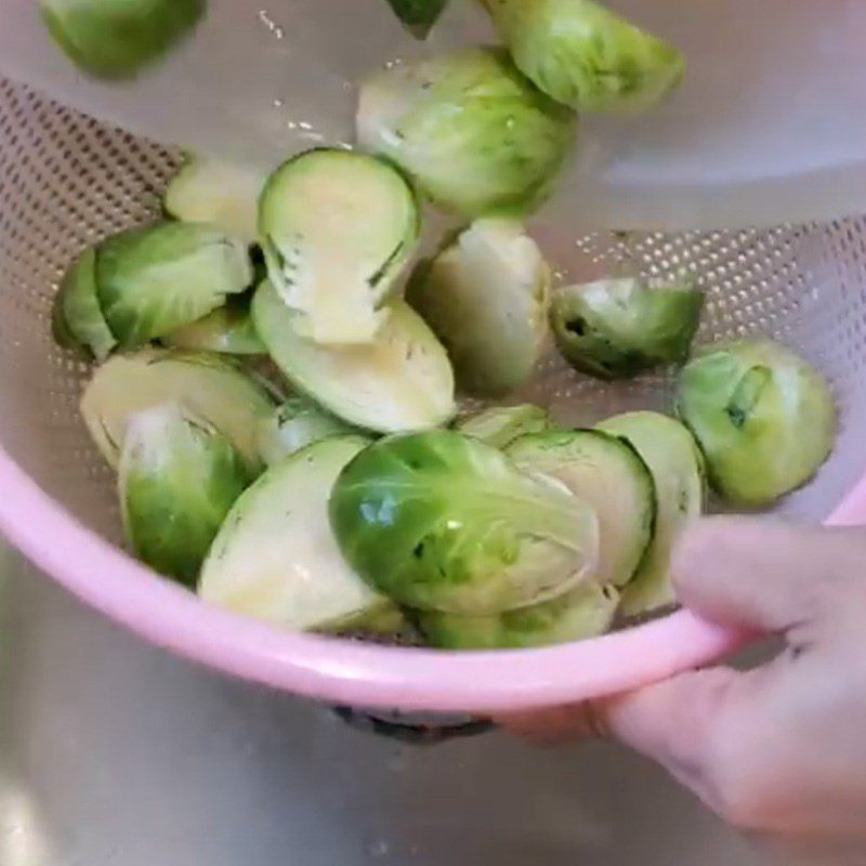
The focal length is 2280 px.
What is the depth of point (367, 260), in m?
0.416
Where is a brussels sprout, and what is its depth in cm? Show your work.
Position in the image: (460, 525)
Opposite edges: (332, 497), (596, 558)
Apparent span = √((596 - 332)² + (558 - 497)²) = 271 px
True span ≈ 4.6 cm
Depth = focal length × true span / apparent span = 2280 × 4.6 / 271 = 38.7 cm
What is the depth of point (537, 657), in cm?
35.9
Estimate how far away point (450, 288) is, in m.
0.441
